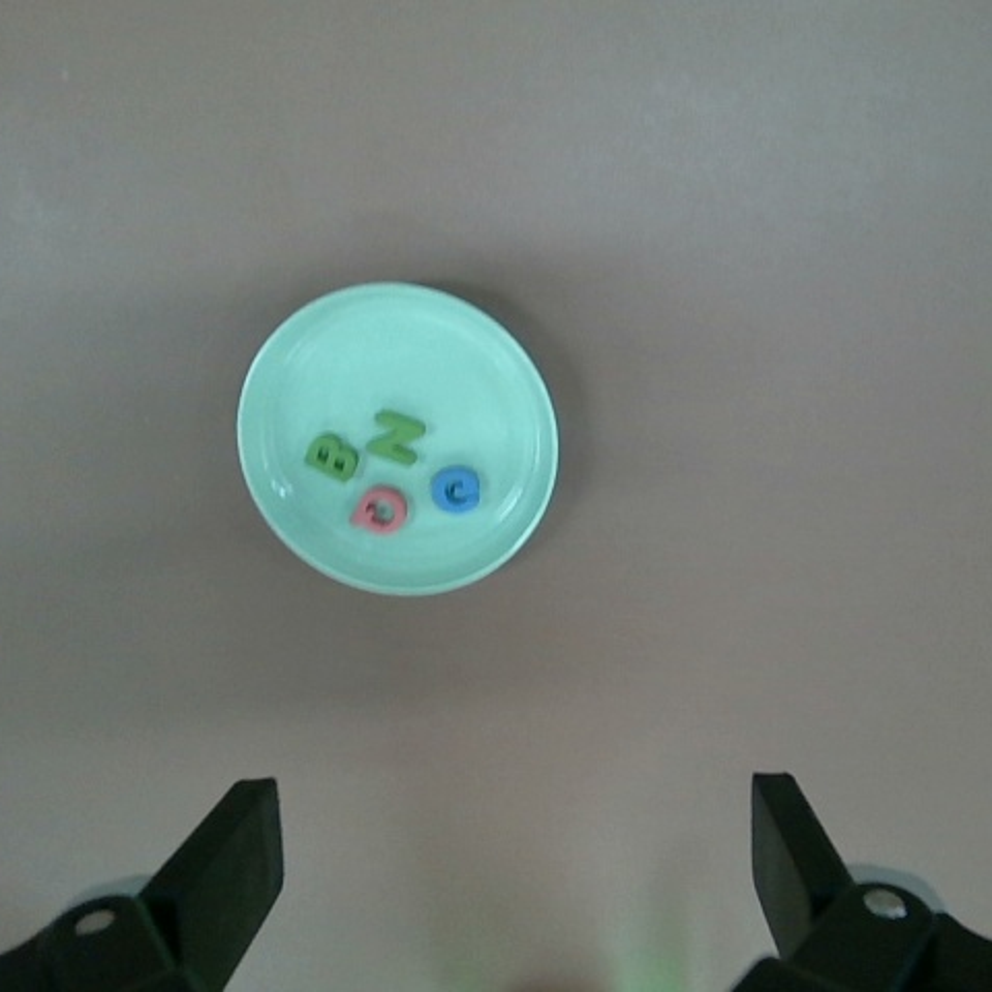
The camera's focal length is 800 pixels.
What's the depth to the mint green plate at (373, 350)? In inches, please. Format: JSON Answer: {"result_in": 19.5}
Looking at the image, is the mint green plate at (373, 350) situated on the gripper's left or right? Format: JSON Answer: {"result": "left"}
